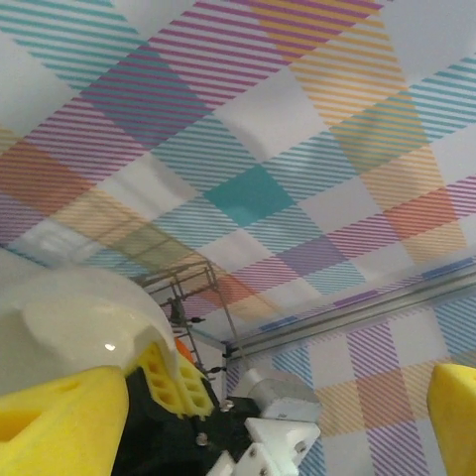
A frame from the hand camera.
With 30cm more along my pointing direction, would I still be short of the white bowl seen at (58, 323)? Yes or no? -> no
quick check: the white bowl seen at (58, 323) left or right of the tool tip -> Left, that's it.
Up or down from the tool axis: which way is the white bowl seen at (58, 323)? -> It's down in the gripper's frame.
